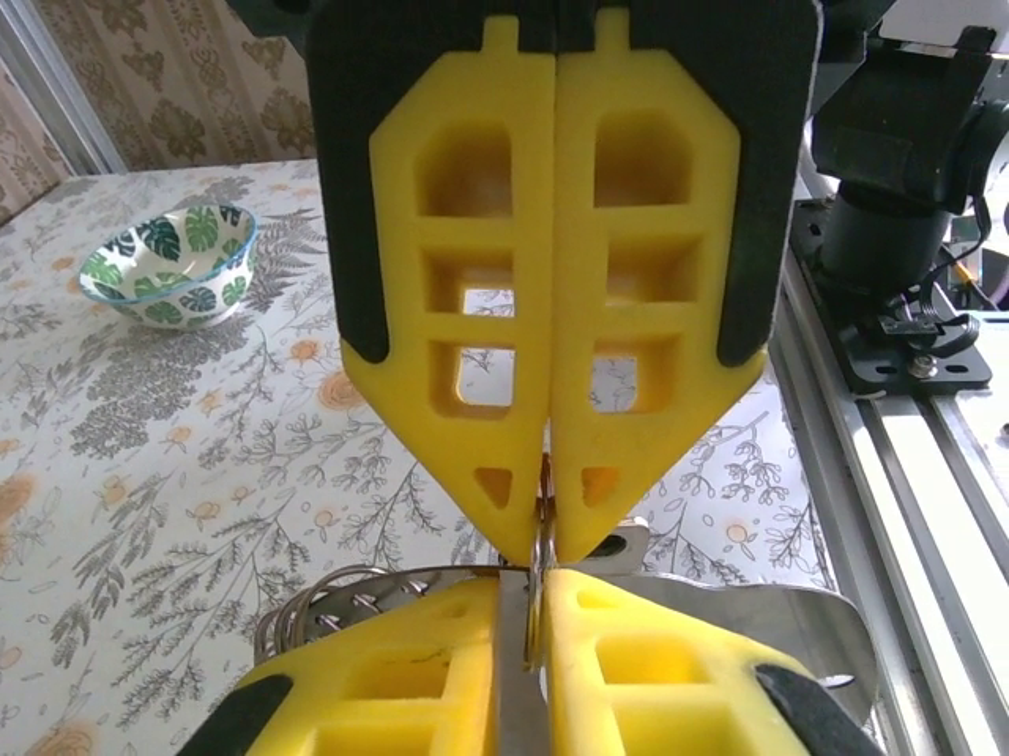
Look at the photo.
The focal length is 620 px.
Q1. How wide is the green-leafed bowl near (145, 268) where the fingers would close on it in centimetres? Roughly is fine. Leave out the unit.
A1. 12

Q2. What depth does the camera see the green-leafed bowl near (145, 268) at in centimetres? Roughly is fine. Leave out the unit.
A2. 46

